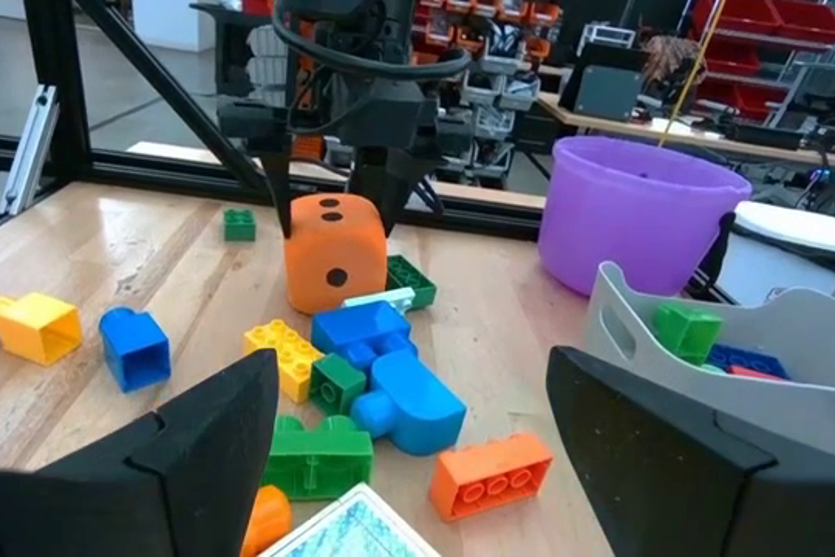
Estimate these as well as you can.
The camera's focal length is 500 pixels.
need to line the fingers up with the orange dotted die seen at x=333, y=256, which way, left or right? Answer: left
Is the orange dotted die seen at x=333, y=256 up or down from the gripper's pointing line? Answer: down
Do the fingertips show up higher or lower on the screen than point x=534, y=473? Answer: higher
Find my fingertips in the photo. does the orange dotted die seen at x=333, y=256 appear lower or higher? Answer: higher
